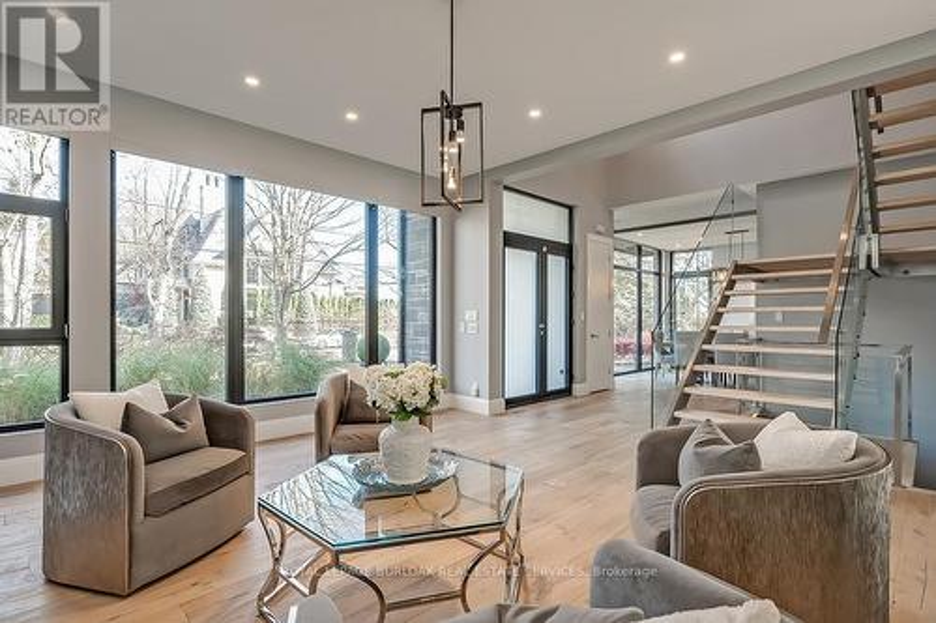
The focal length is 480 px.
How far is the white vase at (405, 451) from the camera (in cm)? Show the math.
Opposite edges: (406, 420), (405, 485)
Physical span ≈ 31.3 cm
Span in pixels = √((406 − 405)² + (485 − 420)²) = 65 px
Depth = focal length × physical span / span in pixels = 480 × 31.3 / 65 = 231.1 cm
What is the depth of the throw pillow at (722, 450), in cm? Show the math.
Opposite edges: (678, 458), (760, 459)
Physical span ≈ 31.4 cm
Span in pixels = √((760 − 678)² + (459 − 458)²) = 82 px
Depth = focal length × physical span / span in pixels = 480 × 31.4 / 82 = 183.8 cm
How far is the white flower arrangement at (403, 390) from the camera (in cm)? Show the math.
Opposite edges: (363, 386), (444, 386)
Physical span ≈ 38.4 cm
Span in pixels = 444 − 363 = 81 px
Depth = focal length × physical span / span in pixels = 480 × 38.4 / 81 = 227.6 cm
